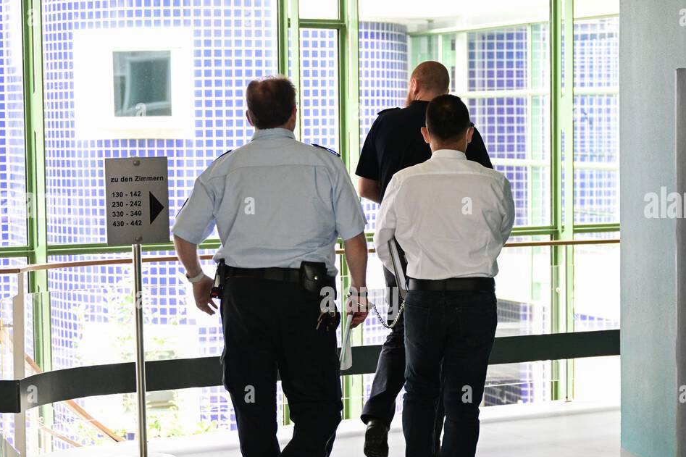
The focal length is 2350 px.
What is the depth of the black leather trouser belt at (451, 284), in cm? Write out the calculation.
Edge pixels: (407, 284), (494, 284)
True size ≈ 28.8 cm
Size in pixels = 494 − 407 = 87 px
Depth = focal length × true size ÷ size in pixels = 2350 × 28.8 ÷ 87 = 777.9 cm
